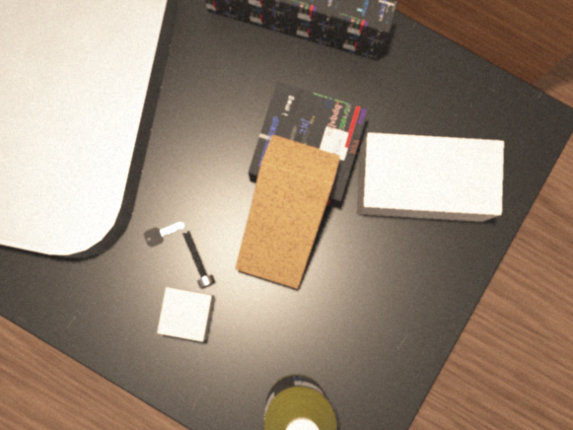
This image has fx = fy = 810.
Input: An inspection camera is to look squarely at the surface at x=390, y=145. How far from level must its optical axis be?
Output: 90 deg
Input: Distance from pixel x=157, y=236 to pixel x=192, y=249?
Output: 45 mm
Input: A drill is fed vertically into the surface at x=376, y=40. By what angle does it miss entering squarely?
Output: 90 deg
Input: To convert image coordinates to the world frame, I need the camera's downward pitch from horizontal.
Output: 84 deg
